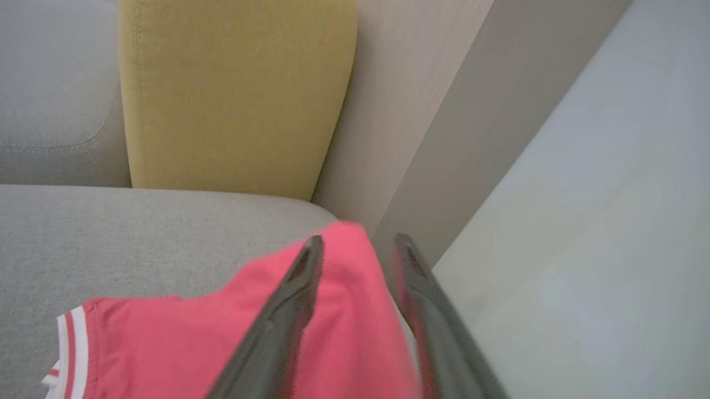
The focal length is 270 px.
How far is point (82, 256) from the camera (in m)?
0.221
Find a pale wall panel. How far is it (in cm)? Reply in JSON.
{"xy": [421, 111], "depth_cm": 32.4}
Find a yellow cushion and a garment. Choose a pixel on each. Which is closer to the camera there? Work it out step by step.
Yellow cushion: pixel (233, 94), depth ≈ 35.2 cm
Garment: pixel (167, 344), depth ≈ 17.6 cm
Comparison: 17.6 < 35.2
Answer: garment
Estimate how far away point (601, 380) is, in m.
0.352
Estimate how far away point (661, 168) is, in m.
0.301
